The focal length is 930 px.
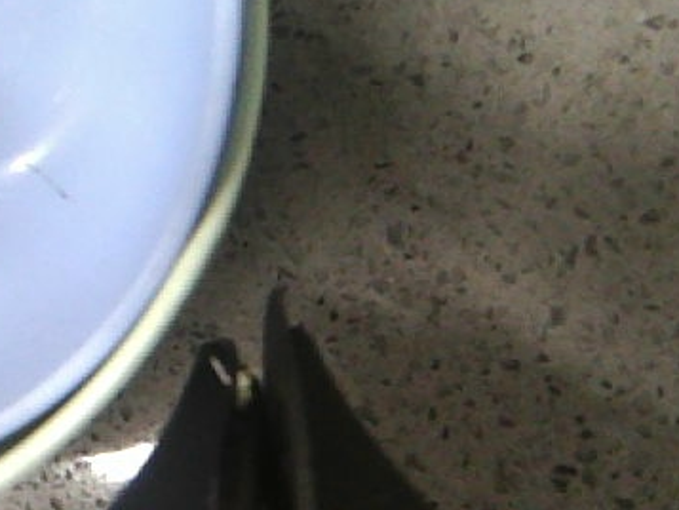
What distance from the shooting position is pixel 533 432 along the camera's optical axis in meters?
0.161

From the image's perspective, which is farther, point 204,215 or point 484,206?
point 484,206

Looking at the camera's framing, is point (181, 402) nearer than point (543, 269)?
Yes

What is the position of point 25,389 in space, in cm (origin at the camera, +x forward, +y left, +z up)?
(11.4, 3.8, -1.6)

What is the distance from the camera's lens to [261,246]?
0.167 meters

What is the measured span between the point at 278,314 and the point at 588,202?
2.19 inches

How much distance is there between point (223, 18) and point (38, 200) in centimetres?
6.0

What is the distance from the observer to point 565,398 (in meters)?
0.161

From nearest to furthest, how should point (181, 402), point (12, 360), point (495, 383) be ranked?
point (181, 402)
point (12, 360)
point (495, 383)

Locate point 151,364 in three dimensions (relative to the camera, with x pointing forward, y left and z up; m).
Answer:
(0.166, 0.033, -0.019)

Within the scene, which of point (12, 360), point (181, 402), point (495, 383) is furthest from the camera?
point (495, 383)

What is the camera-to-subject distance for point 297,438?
0.090 metres

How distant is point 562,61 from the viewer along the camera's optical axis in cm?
16.7

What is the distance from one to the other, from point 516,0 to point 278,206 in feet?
0.184

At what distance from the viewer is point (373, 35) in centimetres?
16.9

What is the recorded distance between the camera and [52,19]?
148 millimetres

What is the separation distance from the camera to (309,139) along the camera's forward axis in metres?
0.168

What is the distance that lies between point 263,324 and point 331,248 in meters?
0.018

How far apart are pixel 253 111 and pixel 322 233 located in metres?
0.059

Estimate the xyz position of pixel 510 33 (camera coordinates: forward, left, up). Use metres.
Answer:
(0.168, -0.030, 0.039)

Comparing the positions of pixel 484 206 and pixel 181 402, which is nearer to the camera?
pixel 181 402

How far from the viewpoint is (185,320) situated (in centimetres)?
16.6
